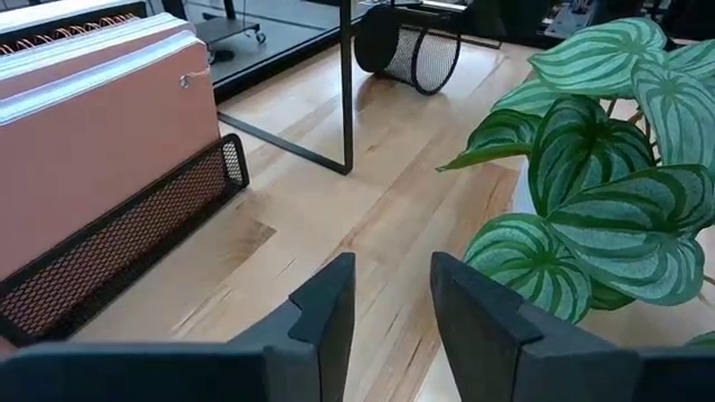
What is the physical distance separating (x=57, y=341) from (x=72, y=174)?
106 millimetres

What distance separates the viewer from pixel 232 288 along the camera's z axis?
0.238 meters

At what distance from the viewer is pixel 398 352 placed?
0.207m

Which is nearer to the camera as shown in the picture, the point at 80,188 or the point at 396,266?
the point at 80,188

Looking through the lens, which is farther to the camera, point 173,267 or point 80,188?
point 173,267

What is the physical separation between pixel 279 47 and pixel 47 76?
1.254ft

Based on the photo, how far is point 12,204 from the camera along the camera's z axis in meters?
0.163

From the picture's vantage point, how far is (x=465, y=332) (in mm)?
80

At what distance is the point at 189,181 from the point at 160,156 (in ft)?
0.108

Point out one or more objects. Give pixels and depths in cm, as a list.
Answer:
- plant (603, 178): 16.9 cm

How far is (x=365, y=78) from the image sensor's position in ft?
1.582

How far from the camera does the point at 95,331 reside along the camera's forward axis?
0.711ft

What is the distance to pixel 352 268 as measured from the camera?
9.3 centimetres

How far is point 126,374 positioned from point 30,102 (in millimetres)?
179

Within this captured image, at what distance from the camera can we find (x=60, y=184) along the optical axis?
178mm

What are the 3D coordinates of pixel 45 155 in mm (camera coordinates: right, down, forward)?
(-145, -23, 165)

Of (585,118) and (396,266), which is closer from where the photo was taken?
(585,118)

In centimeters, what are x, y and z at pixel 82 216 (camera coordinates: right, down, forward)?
(-15.4, 0.6, 19.7)
